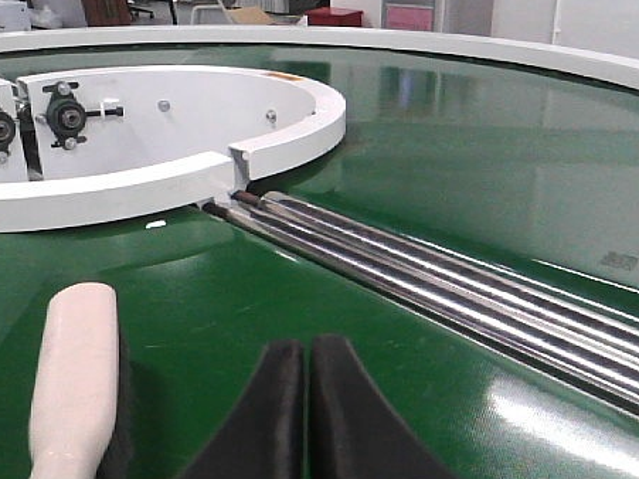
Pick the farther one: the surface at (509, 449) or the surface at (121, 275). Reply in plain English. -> The surface at (121, 275) sits farther back.
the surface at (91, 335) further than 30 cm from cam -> Yes.
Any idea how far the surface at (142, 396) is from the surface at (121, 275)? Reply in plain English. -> The distance is about 16 cm.
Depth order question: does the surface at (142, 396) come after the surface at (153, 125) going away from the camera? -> No.
